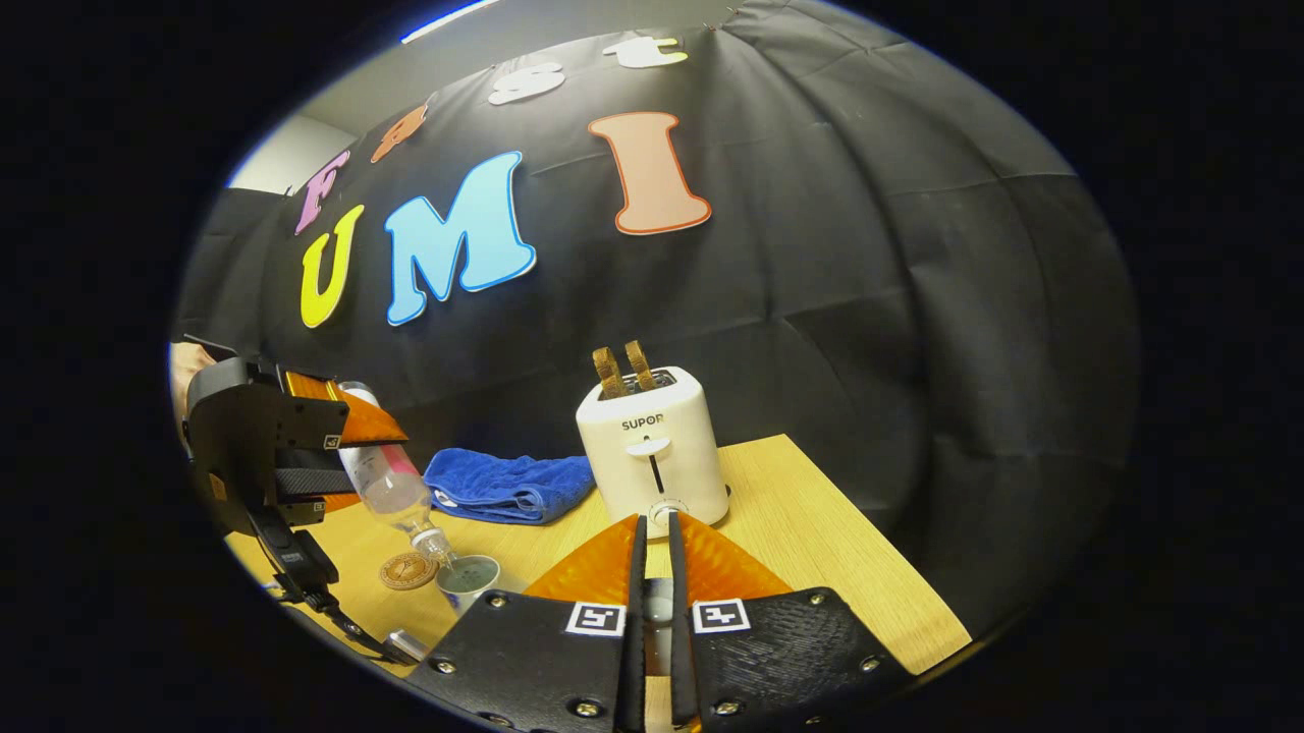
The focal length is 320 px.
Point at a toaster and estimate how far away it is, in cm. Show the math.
Pixel: (645, 429)
Edge pixels: (592, 468), (714, 437)
Apparent span = sqrt((714 - 592)**2 + (468 - 437)**2) = 126 px
Actual span ~ 11.4 cm
Depth = focal length * actual span / apparent span = 320 * 11.4 / 126 = 29.0 cm
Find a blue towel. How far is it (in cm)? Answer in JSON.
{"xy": [495, 490], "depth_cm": 41.4}
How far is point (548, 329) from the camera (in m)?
0.495
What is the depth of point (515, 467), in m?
0.494
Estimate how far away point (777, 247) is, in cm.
45.9
